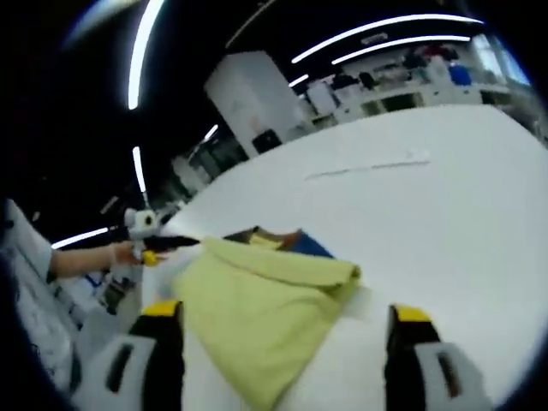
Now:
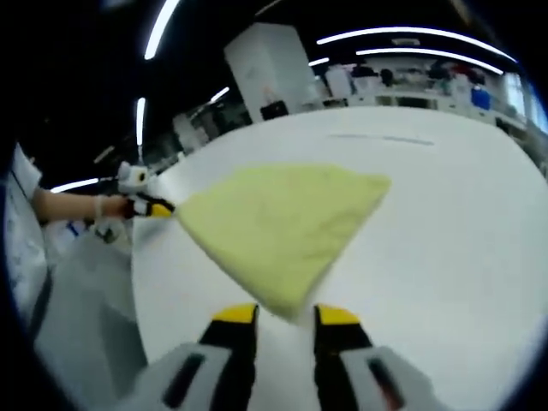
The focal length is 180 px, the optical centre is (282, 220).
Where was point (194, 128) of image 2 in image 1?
[194, 168]
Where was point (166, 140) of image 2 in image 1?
[169, 184]
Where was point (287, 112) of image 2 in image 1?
[278, 141]
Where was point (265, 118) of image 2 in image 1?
[258, 151]
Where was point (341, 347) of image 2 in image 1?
on the gripper
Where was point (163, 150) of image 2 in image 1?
[167, 194]
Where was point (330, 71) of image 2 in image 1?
[310, 88]
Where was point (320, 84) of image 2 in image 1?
[304, 104]
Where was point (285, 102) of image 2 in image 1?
[274, 130]
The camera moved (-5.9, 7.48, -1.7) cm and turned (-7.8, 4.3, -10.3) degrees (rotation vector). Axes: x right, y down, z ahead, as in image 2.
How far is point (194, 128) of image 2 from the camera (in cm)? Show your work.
Match in image 1: (194, 168)
Lens distortion: too large to triangulate
Depth ≈ 474.5 cm
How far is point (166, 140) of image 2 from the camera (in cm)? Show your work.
Match in image 1: (169, 184)
Lens distortion: too large to triangulate
Depth ≈ 433.0 cm
